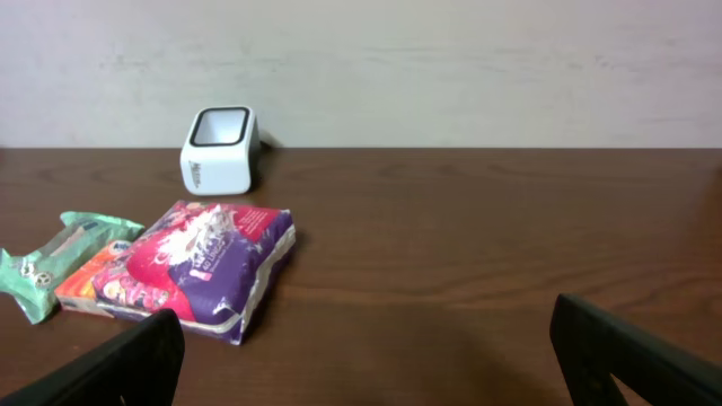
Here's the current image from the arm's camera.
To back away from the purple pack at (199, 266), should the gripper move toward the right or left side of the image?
right

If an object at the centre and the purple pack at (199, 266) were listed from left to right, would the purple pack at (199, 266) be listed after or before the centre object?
before

